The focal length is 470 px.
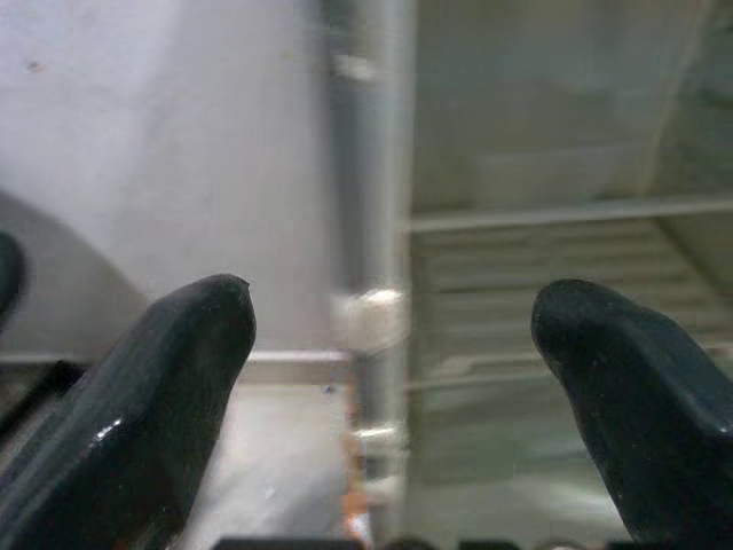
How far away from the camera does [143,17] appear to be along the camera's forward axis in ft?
1.850

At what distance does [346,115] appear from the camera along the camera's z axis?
18.2 cm

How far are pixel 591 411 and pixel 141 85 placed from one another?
0.693m

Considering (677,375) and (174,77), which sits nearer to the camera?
(677,375)

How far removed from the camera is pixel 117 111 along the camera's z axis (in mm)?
641

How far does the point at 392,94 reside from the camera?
0.603 feet

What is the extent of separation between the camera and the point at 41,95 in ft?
2.058

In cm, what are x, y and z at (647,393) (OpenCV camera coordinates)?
(4.0, 1.7, 6.8)

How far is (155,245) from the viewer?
794mm

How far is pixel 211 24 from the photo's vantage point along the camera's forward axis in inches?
22.40

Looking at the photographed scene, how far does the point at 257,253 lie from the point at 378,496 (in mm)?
506

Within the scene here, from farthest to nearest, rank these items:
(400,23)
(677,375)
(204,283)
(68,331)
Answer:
(68,331)
(400,23)
(204,283)
(677,375)

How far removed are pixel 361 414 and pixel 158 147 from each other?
0.545m

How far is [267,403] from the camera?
0.950 m

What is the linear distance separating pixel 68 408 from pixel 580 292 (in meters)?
0.084

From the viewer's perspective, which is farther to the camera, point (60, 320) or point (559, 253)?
point (60, 320)

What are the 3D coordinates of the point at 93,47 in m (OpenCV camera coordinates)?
(-0.350, -0.286, 0.586)

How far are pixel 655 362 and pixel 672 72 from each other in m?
0.581

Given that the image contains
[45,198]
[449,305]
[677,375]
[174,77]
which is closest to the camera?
[677,375]

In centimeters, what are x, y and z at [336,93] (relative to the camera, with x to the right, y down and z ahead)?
(-1.3, -6.8, 17.6)

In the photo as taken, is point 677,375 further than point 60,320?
No

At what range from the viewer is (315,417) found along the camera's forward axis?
926 mm

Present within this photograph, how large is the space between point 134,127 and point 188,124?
0.257 feet
